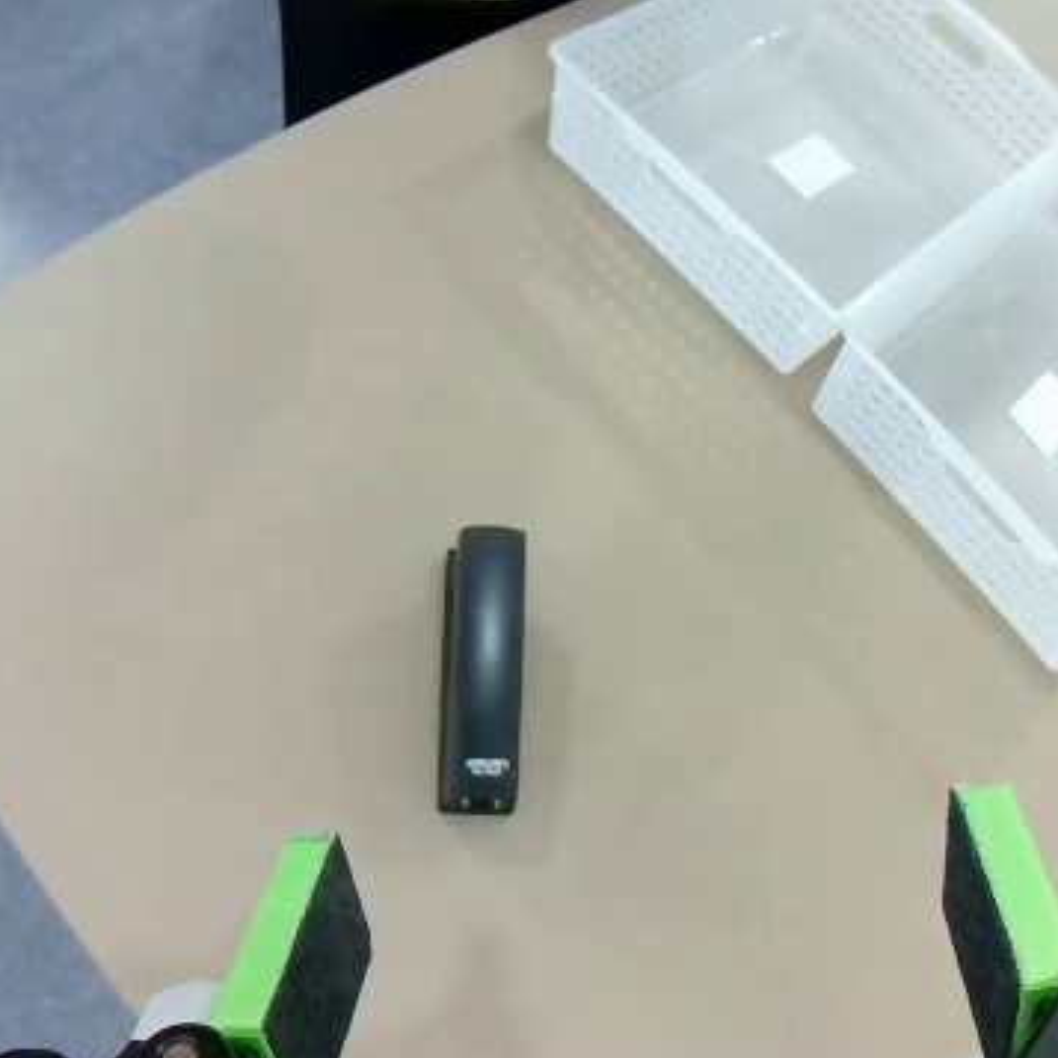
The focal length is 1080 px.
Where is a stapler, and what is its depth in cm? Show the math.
Position in the image: (484, 674)
Edge pixels: (477, 814), (487, 527)
Size in the image = √((487 - 477)² + (814 - 527)²) = 287 px
Physical size ≈ 11.6 cm
Depth = focal length · physical size / size in the image = 1080 · 11.6 / 287 = 43.7 cm
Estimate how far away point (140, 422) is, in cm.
48.9
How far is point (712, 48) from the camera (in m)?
0.632
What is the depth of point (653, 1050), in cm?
42.0
